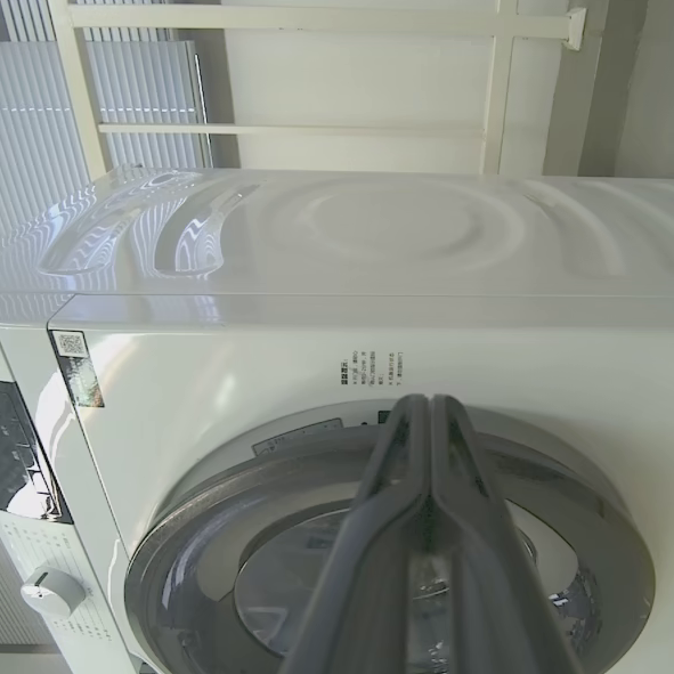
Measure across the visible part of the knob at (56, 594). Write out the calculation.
Real size ~ 5.0 cm
Edges: (32, 574), (74, 610)
Apparent size = sqrt((74 - 32)**2 + (610 - 574)**2) = 55 px
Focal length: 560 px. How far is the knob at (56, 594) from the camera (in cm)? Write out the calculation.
Distance = focal length * real size / apparent size = 560 * 5.0 / 55 = 50.9 cm
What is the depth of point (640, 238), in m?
0.52
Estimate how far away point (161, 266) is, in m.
0.45
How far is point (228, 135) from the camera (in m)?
1.08
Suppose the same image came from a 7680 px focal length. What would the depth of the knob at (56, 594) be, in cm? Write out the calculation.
Distance = focal length * real size / apparent size = 7680 * 5.0 / 55 = 698.2 cm
